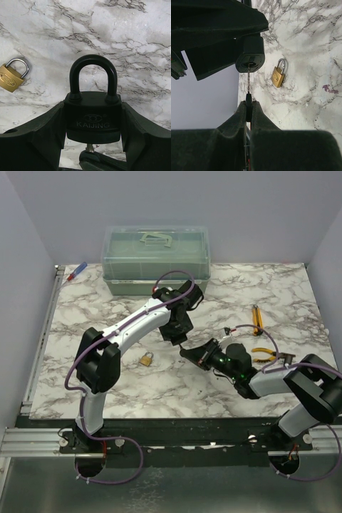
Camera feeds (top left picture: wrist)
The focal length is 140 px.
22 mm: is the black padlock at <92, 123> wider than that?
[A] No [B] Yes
[B] Yes
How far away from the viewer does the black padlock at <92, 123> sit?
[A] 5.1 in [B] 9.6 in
[A] 5.1 in
